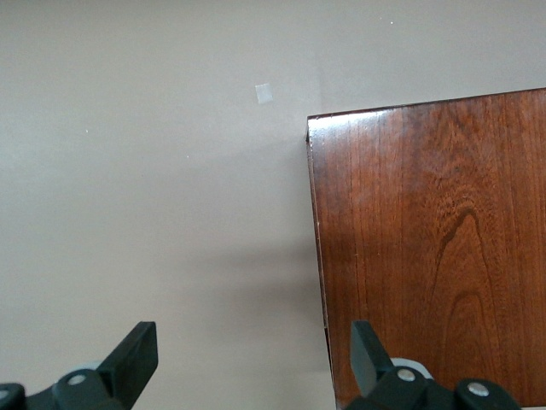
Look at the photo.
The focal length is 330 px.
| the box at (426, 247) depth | 34.9cm. |
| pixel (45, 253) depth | 59.9cm. |
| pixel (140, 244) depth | 58.6cm. |
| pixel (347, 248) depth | 35.4cm. |
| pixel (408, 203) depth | 34.5cm. |
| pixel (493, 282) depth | 34.9cm. |
